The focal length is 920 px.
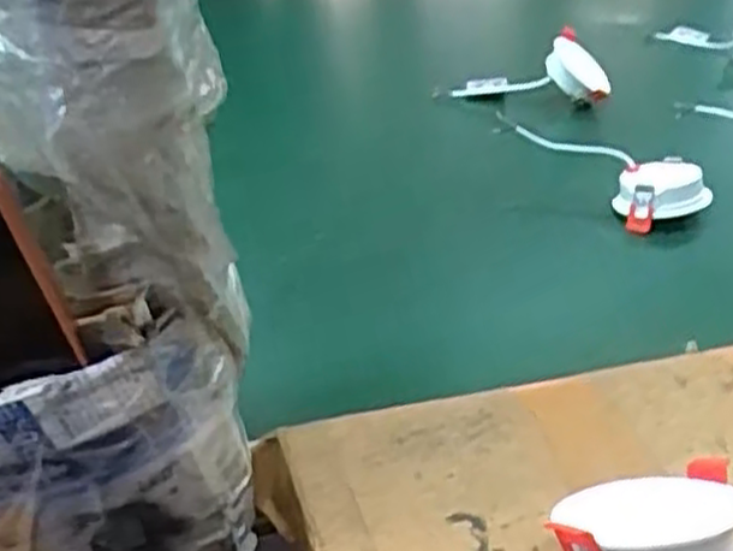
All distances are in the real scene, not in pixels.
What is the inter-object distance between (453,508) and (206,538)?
0.103 m

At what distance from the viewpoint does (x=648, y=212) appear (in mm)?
677

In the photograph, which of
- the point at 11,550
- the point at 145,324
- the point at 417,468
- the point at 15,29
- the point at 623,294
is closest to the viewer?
the point at 15,29

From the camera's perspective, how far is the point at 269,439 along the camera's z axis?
433 mm

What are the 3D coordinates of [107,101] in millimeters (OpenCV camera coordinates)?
(-83, -56, 302)

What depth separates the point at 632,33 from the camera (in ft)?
3.617

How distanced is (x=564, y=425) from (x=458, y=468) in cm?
5.8

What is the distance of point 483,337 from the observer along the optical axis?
0.653 m

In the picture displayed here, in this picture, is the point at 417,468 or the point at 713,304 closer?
the point at 417,468

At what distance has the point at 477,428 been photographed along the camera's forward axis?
43.0 cm

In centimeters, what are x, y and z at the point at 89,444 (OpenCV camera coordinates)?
(-10.0, 6.1, 33.7)

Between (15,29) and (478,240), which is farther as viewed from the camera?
(478,240)

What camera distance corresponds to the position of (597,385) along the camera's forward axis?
468 millimetres

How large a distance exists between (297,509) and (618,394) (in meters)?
0.175

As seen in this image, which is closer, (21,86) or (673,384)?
(21,86)

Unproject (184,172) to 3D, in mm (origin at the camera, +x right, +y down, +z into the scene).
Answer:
(-61, -34, 312)

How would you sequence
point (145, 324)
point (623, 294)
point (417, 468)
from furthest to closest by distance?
point (623, 294) → point (417, 468) → point (145, 324)

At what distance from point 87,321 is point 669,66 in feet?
3.021

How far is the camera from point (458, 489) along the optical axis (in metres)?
0.400

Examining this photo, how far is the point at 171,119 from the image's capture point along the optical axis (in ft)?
1.015

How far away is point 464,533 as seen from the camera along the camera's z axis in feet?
1.242

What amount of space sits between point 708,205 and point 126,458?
1.652 feet

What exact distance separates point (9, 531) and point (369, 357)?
32.6cm
